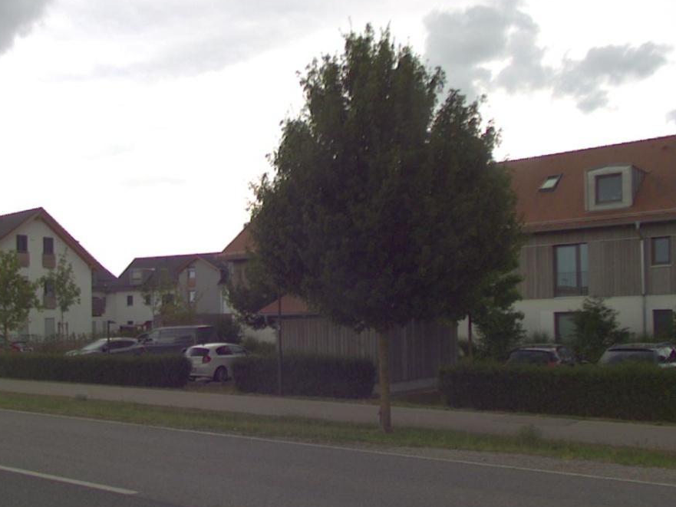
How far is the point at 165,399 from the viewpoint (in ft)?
73.3

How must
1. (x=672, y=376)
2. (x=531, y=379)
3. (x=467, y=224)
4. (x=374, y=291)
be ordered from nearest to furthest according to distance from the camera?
1. (x=467, y=224)
2. (x=374, y=291)
3. (x=672, y=376)
4. (x=531, y=379)

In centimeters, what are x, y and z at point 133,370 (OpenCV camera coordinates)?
(-726, 404, 2636)

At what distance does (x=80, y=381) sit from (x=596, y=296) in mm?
21494

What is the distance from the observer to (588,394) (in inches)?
722

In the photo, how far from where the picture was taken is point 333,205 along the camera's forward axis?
45.7 ft

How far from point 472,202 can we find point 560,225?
73.4 feet

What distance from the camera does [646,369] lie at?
17.8 m

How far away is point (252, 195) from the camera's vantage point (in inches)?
567

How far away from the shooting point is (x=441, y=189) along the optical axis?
13.1 metres

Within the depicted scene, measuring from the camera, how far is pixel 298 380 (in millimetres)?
22542

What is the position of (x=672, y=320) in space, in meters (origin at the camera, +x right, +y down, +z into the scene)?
(12.00, 2.45, 30.31)

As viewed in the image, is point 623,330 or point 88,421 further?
point 623,330

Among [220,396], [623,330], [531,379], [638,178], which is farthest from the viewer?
[638,178]

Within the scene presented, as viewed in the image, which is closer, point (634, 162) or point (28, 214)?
point (634, 162)

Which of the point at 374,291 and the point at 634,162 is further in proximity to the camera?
the point at 634,162

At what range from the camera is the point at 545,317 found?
35.1 metres

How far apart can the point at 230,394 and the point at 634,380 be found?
11.5 m

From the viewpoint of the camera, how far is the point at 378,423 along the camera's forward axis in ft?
53.6

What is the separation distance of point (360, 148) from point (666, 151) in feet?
91.3

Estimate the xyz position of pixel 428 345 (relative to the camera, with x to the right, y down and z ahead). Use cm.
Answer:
(283, 290, 2540)

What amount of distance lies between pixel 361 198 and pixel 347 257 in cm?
98

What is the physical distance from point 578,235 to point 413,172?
22.9 m
